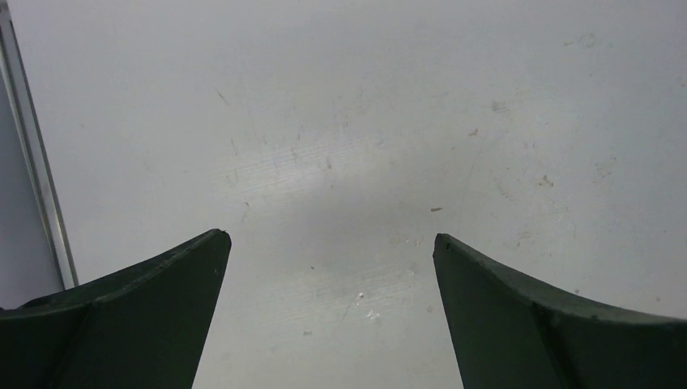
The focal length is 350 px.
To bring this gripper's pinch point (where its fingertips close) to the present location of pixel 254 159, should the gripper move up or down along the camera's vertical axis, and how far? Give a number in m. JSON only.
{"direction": "up", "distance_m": 0.059}

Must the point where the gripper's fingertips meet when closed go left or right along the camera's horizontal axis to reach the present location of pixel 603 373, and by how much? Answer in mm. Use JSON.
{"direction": "right", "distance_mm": 47}

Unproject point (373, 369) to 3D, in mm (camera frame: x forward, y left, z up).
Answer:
(387, -35, -189)

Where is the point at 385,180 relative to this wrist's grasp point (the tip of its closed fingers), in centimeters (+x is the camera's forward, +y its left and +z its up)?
(23.0, -5.2, 3.7)

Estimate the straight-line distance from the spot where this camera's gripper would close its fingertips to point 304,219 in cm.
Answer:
23.3

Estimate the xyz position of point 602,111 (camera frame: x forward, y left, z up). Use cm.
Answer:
(38.2, -28.8, 9.7)

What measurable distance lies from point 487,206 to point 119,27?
43.8 cm

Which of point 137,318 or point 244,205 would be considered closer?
point 137,318

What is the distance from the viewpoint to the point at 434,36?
374 mm

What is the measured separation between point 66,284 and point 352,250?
31.8 cm

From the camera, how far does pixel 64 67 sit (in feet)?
1.202

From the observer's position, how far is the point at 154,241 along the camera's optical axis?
14.82 inches

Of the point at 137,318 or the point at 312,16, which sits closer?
the point at 137,318

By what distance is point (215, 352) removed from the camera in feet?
1.256

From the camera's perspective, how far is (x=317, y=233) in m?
0.380

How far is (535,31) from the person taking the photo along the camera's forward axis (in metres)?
0.377

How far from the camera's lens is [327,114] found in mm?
375

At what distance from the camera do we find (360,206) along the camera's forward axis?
38.0 cm

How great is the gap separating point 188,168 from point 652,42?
0.524 metres

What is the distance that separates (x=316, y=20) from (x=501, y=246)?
317 millimetres

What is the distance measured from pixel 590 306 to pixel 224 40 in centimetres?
39.4

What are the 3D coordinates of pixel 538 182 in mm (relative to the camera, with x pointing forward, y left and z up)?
(383, -217, 18)

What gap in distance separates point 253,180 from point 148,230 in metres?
0.126

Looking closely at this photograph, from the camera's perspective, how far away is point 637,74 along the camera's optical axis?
1.252 ft

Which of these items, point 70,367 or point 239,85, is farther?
point 239,85
